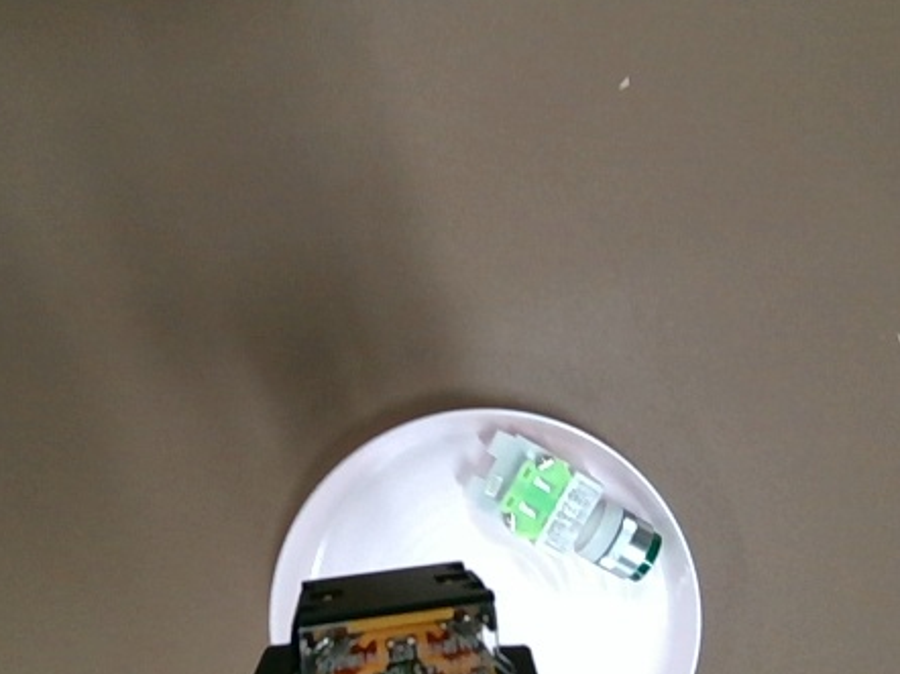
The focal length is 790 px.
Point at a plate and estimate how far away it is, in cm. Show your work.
Location: (609, 662)
Endpoints: (308, 497), (701, 625)
Size in the image = √((701 − 308)² + (625 − 497)²) = 413 px
Actual size ≈ 17.8 cm
Distance = focal length × actual size ÷ size in the image = 790 × 17.8 ÷ 413 = 34.0 cm
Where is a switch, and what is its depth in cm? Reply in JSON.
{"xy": [540, 497], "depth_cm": 31.8}
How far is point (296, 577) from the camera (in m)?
0.342
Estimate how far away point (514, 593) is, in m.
0.347
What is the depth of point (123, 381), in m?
0.347
